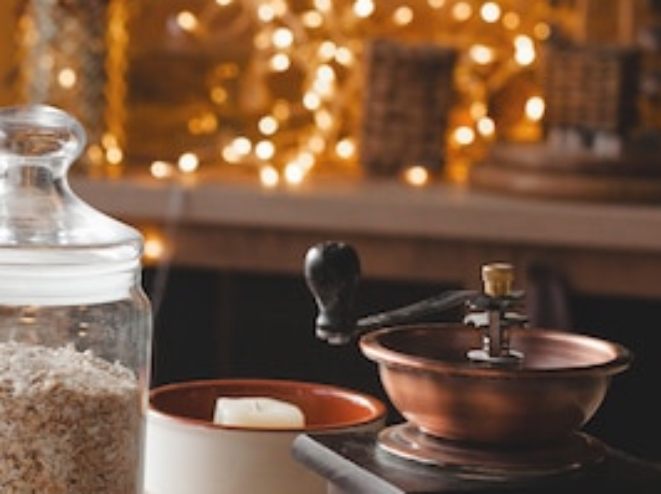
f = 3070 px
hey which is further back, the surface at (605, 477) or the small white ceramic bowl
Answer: the small white ceramic bowl
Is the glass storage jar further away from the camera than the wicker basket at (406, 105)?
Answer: no
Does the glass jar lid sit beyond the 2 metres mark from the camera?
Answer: no
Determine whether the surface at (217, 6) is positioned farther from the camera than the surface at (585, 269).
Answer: yes
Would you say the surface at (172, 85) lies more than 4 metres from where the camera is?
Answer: no
